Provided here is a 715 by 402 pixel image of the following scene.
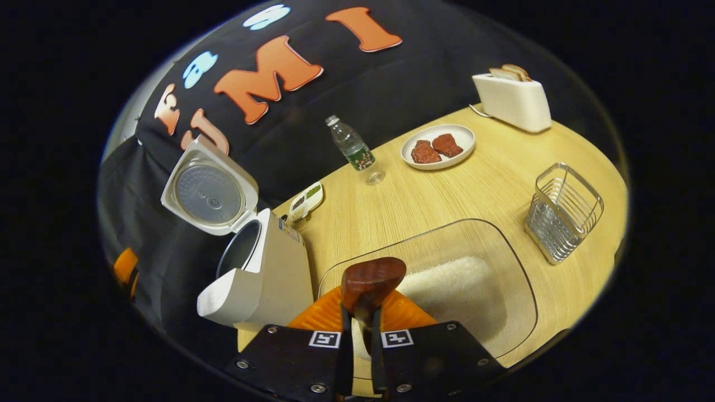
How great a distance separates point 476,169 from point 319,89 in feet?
1.81

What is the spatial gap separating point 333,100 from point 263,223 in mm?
506

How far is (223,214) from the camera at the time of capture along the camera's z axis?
372 mm

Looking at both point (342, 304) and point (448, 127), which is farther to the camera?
point (448, 127)

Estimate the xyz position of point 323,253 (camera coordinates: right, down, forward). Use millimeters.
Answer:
(-84, 131, 403)

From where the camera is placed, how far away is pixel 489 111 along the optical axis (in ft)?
1.15

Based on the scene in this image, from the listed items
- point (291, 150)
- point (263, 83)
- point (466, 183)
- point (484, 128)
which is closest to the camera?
point (466, 183)

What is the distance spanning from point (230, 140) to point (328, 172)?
1.584 feet

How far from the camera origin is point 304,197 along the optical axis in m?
0.67

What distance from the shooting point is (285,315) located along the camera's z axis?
0.20 m

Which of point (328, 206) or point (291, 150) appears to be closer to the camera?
point (328, 206)

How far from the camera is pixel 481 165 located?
1.001 ft

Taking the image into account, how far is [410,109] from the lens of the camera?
547 millimetres

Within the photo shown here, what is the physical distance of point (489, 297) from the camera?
0.489 ft

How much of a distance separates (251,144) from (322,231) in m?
0.53

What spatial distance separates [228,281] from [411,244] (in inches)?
11.54

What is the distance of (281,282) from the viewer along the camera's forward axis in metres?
0.24

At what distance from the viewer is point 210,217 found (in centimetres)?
36.1

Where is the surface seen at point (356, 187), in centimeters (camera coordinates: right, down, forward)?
(-0.9, -5.8, 53.1)

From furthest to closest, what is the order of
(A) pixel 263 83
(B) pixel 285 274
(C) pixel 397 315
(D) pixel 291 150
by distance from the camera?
1. (D) pixel 291 150
2. (A) pixel 263 83
3. (B) pixel 285 274
4. (C) pixel 397 315

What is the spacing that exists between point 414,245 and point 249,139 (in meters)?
0.73

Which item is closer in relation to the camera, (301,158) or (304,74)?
(304,74)

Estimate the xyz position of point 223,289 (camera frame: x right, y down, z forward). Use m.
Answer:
(-0.186, 0.133, 0.164)
